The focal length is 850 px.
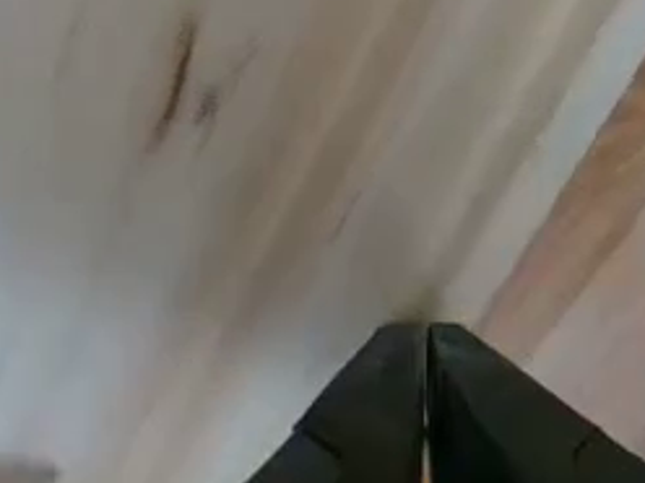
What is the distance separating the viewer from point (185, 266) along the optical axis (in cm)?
9.4

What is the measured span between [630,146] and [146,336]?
6.4cm

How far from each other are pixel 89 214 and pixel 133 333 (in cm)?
1.6

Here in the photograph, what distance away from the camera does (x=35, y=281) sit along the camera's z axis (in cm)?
8.9

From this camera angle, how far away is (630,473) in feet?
0.216

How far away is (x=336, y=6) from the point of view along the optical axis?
8.4 centimetres

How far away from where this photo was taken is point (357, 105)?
0.090 meters

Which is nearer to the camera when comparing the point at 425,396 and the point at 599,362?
the point at 425,396

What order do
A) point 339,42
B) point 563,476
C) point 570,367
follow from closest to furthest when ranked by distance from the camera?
1. point 563,476
2. point 339,42
3. point 570,367

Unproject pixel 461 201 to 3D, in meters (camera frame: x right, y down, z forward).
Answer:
(0.017, -0.005, 0.101)

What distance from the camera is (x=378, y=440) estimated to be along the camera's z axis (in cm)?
7.2

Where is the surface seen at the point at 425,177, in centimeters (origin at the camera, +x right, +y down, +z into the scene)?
(1.2, -0.7, 9.8)

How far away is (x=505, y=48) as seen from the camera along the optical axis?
93 millimetres

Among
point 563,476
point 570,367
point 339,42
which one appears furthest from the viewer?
point 570,367

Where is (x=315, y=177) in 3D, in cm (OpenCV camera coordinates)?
(-0.1, -0.7, 9.3)

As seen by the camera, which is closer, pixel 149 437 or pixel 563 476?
pixel 563 476

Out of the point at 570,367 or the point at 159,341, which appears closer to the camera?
the point at 159,341

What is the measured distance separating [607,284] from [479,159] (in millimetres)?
32

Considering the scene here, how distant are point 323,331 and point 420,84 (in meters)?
0.033

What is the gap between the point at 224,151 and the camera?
0.290 ft

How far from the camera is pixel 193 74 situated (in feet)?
0.272

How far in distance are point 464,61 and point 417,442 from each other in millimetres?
42
